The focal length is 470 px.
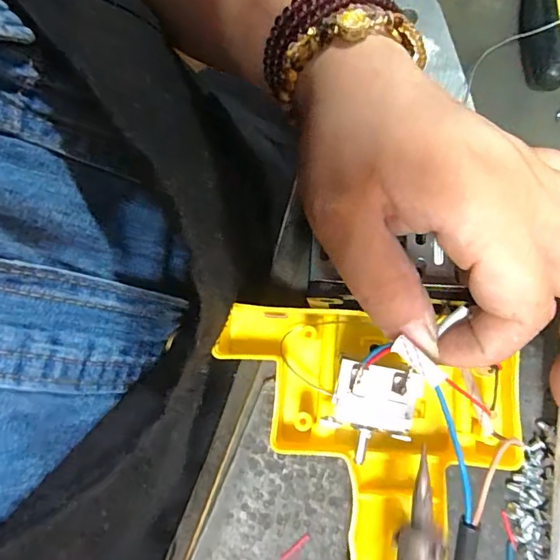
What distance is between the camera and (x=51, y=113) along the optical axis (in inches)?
5.86

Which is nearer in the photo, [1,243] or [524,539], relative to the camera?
[1,243]

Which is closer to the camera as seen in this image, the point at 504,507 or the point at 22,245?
the point at 22,245

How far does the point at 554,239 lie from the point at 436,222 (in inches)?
1.55

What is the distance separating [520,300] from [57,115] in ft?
0.489

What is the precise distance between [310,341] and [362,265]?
0.075 meters

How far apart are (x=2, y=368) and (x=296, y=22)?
142 millimetres

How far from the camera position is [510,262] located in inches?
4.93

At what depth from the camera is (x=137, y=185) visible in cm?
17.0

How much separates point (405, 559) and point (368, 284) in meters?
0.076

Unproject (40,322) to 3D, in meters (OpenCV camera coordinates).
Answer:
(-0.067, 0.011, 0.145)

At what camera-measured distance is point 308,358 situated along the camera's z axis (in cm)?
21.3

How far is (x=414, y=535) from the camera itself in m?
0.122

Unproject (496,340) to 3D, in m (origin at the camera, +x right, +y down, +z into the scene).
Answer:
(0.068, 0.018, 0.138)

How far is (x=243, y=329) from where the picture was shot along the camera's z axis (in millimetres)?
221

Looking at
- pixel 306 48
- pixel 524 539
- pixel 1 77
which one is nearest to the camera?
pixel 1 77

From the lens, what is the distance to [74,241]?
148mm

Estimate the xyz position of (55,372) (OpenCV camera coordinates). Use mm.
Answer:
(-64, 26, 148)

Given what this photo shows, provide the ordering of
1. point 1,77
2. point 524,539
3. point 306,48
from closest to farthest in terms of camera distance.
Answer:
point 1,77
point 306,48
point 524,539

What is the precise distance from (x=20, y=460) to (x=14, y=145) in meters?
0.087

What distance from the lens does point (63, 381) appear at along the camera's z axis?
150mm

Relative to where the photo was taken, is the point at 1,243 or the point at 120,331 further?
the point at 120,331

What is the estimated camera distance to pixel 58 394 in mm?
149
